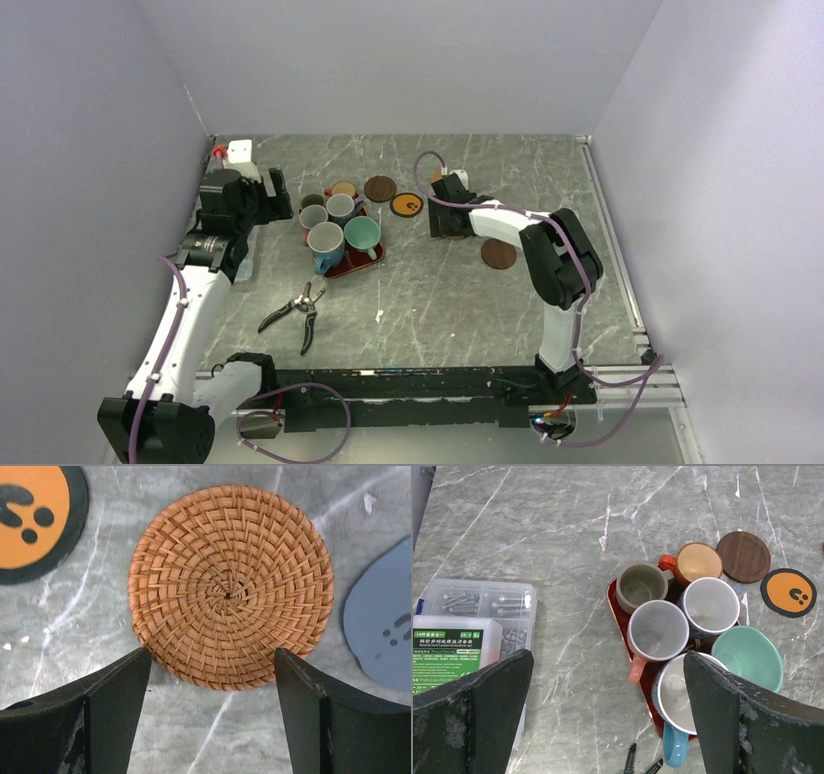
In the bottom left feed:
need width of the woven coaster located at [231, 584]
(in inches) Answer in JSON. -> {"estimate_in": 4.1}
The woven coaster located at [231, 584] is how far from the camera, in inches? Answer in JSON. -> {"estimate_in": 5.6}
